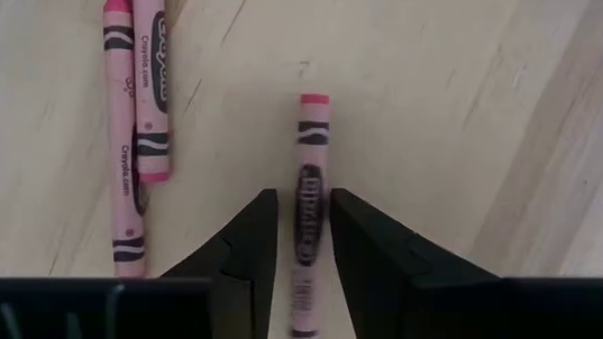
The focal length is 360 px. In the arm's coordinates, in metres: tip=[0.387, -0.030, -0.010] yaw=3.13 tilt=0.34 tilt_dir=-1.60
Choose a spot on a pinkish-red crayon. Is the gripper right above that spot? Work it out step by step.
Pinkish-red crayon: at (313, 126)
Going straight down, the gripper lands at: (307, 201)
Error right in the picture ≈ 0.001 m
Error up in the picture ≈ 0.022 m
Picture right, in the arm's axes = (cos(yaw), sin(yaw)) = (cos(3.13), sin(3.13)) = (-1.000, 0.012)
Picture up, in the arm's axes = (-sin(yaw), cos(yaw)) = (-0.012, -1.000)
Move = error right · picture right + error up · picture up = 0.001 · (-1.000, 0.012) + 0.022 · (-0.012, -1.000) = (-0.001, -0.022) m
Goal = tip + move = (0.387, -0.030) + (-0.001, -0.022) = (0.386, -0.052) m
Distance to move = √((-0.001)² + (-0.022)²) = 0.022 m
Lined up (within 0.02 m)? 0.022 ≥ 0.02, so no
